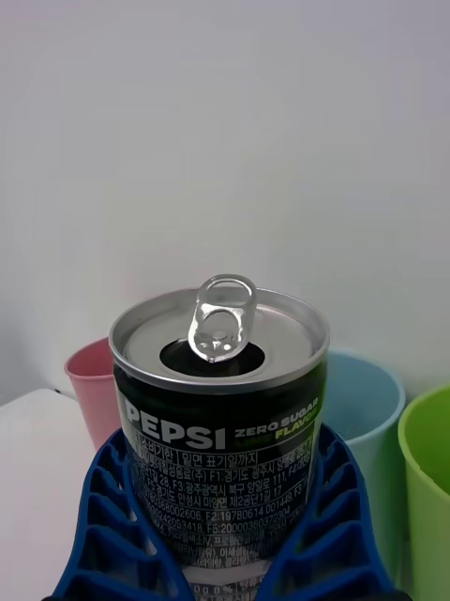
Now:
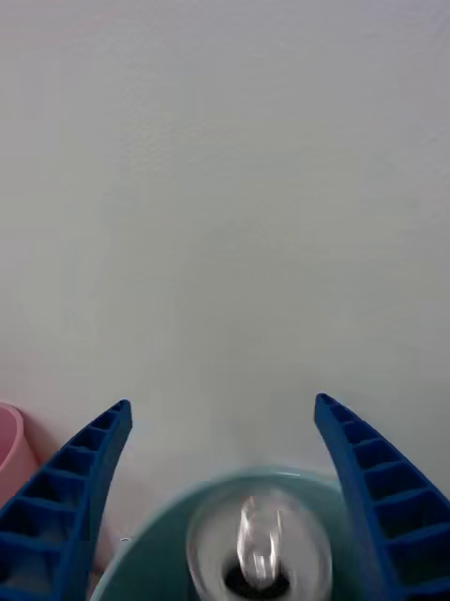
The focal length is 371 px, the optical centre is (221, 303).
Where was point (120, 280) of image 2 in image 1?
[247, 244]
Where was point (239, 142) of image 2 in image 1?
[309, 174]
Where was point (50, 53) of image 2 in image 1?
[227, 137]
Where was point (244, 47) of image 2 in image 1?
[312, 135]
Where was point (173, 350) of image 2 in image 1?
[272, 282]
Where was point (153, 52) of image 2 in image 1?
[273, 137]
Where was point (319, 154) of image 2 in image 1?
[343, 178]
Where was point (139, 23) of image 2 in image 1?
[268, 126]
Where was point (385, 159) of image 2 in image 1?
[372, 180]
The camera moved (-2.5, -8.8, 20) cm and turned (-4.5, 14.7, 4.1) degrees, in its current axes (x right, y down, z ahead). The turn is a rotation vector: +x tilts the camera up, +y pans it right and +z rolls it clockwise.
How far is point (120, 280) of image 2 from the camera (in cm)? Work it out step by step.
Match in image 1: (247, 244)
Lens distortion: small
Corrected for the turn = (247, 244) rotated by (4.5, -14.7, -4.1) degrees = (145, 214)
Disparity in y = 214 - 280 = -66 px
Pixels from centre = 214 - 303 = -89 px
Depth = (focal length × move down - pixels from centre × move ahead) / disparity = (371 × (-8.8) - (-89) × 20) / (-66) = (-3264.8 - (-1780)) / (-66) = -1484.8 / (-66) = 22.5 cm
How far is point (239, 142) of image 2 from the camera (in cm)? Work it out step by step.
Match in image 1: (309, 174)
Lens distortion: small
Corrected for the turn = (309, 174) rotated by (4.5, -14.7, -4.1) degrees = (203, 141)
Disparity in x = 203 - 239 = -36 px
Pixels from centre = 203 - 221 = -18 px
Depth = (focal length × move right - pixels from centre × move ahead) / disparity = (371 × (-2.5) - (-18) × 20) / (-36) = (-927.5 - (-360)) / (-36) = -567.5 / (-36) = 15.8 cm
